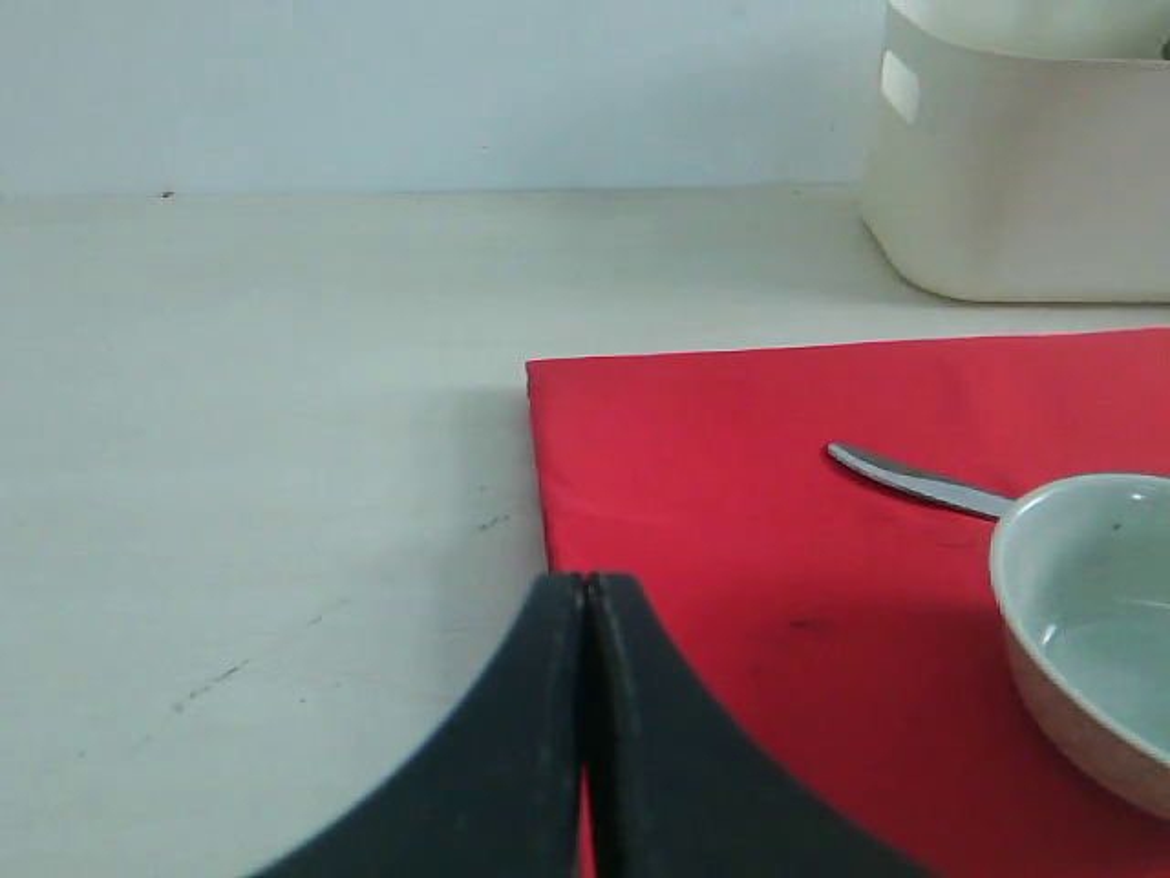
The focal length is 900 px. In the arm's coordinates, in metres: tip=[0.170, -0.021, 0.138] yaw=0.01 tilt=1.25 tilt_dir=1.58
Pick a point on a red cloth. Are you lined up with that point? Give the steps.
Red cloth: at (823, 599)
Going straight down, the gripper lands: below the picture
Gap right in the picture ≈ 0.087 m
Gap up in the picture ≈ 0.134 m
Picture right, in the arm's axes = (cos(yaw), sin(yaw)) = (cos(0.01), sin(0.01)) = (1.000, 0.010)
Picture up, in the arm's axes = (-sin(yaw), cos(yaw)) = (-0.010, 1.000)
Move = gap right × picture right + gap up × picture up = 0.087 × (1.000, 0.010) + 0.134 × (-0.010, 1.000) = (0.086, 0.135) m
Target = tip + move = (0.170, -0.021) + (0.086, 0.135) = (0.256, 0.114) m
Distance to move = √(0.086² + 0.135²) = 0.160 m
Lined up (within 0.02 m)? 0.160 ≥ 0.02, so no
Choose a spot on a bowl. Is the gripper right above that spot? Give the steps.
Bowl: at (1083, 544)
Going straight down, the gripper lands: below the picture
Gap right in the picture ≈ 0.167 m
Gap up in the picture ≈ 0.133 m
Picture right, in the arm's axes = (cos(yaw), sin(yaw)) = (cos(0.01), sin(0.01)) = (1.000, 0.010)
Picture up, in the arm's axes = (-sin(yaw), cos(yaw)) = (-0.010, 1.000)
Move = gap right × picture right + gap up × picture up = 0.167 × (1.000, 0.010) + 0.133 × (-0.010, 1.000) = (0.166, 0.135) m
Target = tip + move = (0.170, -0.021) + (0.166, 0.135) = (0.336, 0.114) m
Distance to move = √(0.166² + 0.135²) = 0.214 m
Lined up (within 0.02 m)? 0.214 ≥ 0.02, so no
